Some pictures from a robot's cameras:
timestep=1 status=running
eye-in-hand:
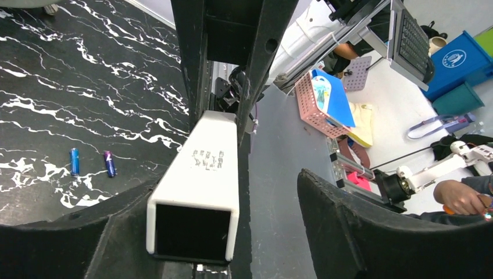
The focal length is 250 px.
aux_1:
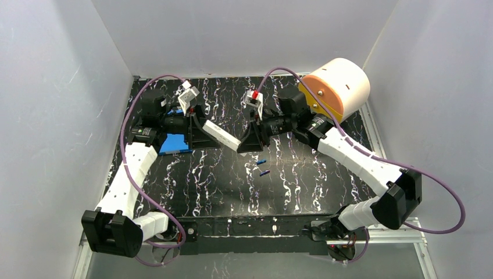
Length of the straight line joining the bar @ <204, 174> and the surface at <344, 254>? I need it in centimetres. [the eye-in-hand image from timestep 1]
5.7

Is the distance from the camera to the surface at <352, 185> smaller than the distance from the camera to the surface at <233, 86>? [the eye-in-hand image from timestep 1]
no

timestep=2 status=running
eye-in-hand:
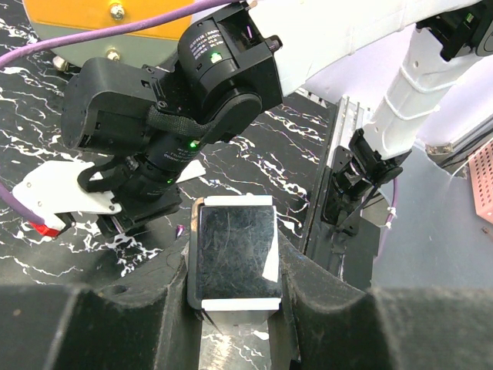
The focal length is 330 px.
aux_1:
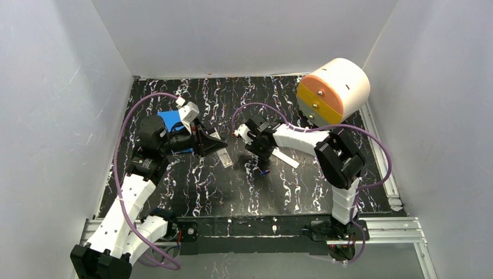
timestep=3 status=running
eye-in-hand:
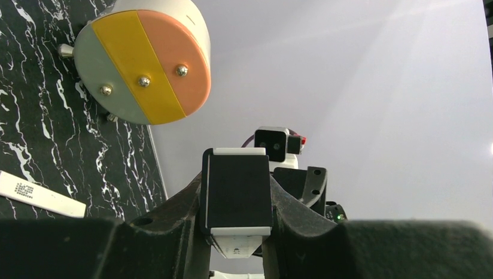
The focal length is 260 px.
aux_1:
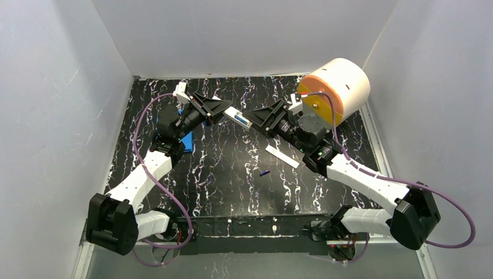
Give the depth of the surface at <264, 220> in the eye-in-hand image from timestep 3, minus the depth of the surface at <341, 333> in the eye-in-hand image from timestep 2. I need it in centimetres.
3.4

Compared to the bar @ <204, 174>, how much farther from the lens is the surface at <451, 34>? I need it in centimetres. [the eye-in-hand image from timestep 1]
222.6

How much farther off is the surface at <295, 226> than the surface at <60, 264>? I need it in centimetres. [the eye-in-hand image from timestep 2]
15.9

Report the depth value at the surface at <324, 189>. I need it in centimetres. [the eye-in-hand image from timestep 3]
27.3

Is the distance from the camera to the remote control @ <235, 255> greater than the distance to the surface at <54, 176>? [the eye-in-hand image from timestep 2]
no

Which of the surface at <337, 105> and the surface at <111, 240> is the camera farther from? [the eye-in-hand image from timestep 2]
surface at <337, 105>

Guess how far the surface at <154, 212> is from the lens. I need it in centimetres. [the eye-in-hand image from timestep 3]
8.3

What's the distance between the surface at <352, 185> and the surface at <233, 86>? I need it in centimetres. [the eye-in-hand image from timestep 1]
56.9

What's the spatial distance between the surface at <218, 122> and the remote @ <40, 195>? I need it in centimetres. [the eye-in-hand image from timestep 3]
50.1

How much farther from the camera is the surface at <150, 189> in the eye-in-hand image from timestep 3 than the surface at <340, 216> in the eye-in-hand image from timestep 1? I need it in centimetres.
59.6

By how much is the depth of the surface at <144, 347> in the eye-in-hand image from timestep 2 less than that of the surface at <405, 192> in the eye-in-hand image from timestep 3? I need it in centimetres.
71.0

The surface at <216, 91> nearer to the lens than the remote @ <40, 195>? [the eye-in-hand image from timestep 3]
no

